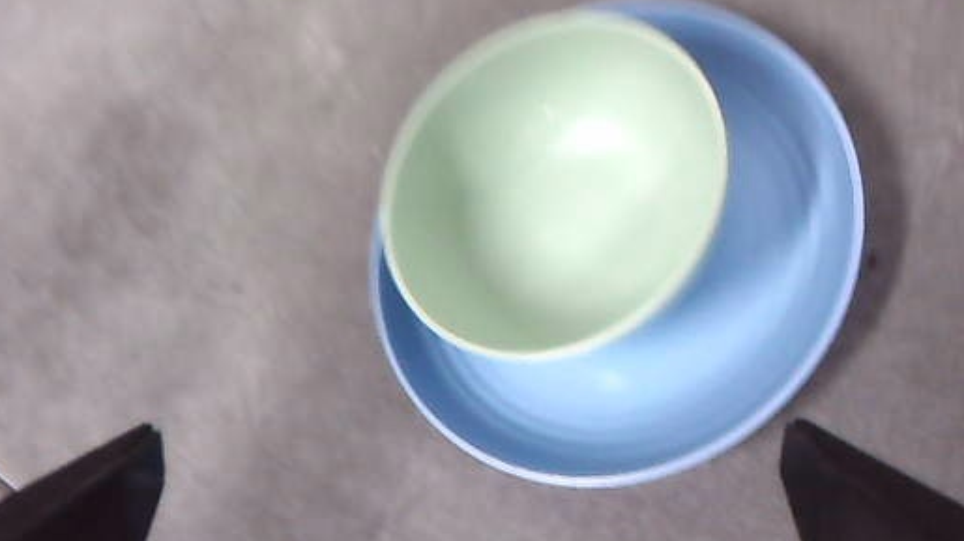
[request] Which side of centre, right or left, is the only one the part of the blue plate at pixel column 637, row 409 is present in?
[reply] Right.
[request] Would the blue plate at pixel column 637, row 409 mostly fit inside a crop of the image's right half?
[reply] Yes.
